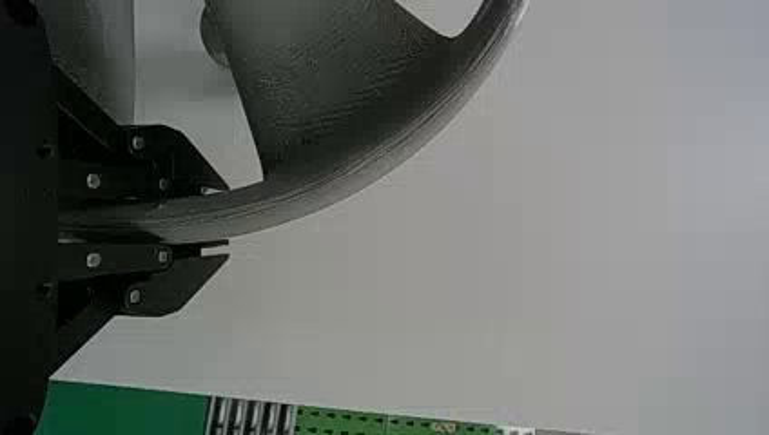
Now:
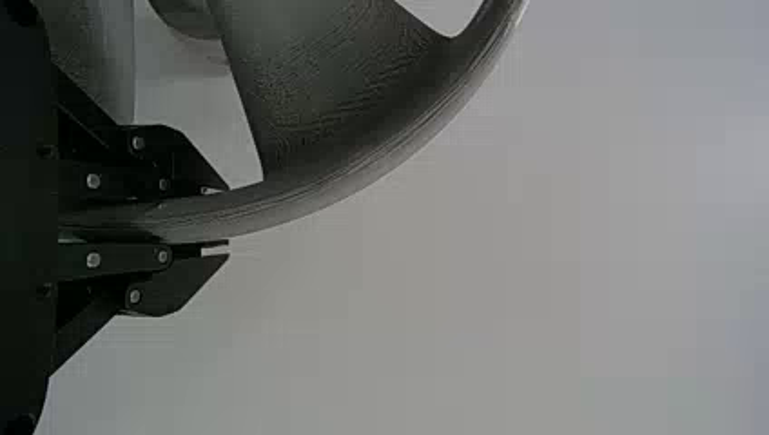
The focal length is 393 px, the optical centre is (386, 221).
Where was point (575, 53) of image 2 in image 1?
[539, 79]
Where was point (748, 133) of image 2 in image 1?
[688, 145]
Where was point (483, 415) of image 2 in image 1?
[458, 374]
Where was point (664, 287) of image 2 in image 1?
[614, 273]
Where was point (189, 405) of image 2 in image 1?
[221, 355]
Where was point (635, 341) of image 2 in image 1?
[589, 318]
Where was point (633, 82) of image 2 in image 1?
[589, 102]
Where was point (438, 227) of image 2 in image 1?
[422, 219]
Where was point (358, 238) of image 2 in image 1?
[357, 226]
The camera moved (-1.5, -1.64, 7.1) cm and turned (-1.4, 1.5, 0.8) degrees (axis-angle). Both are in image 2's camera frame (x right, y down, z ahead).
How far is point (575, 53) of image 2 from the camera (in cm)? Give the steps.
In image 1: (539, 79)
Lens distortion: small
With the camera's turn undone = (539, 79) rotated by (1.4, -1.5, -0.8) degrees = (527, 67)
Disparity in x = 527 - 575 = -48 px
Pixels from centre = 527 - 386 = 141 px
Depth = (focal length × move right - pixels from centre × move ahead) / disparity = (393 × (-1.5) - 141 × 7.1) / (-48) = (-589.5 - 1001.1) / (-48) = -1590.6 / (-48) = 33.1 cm
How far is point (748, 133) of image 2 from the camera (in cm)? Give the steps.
In image 1: (688, 145)
Lens distortion: small
With the camera's turn undone = (688, 145) rotated by (1.4, -1.5, -0.8) degrees = (672, 132)
Disparity in x = 672 - 748 = -76 px
Pixels from centre = 672 - 386 = 286 px
Depth = (focal length × move right - pixels from centre × move ahead) / disparity = (393 × (-1.5) - 286 × 7.1) / (-76) = (-589.5 - 2030.6) / (-76) = -2620.1 / (-76) = 34.5 cm
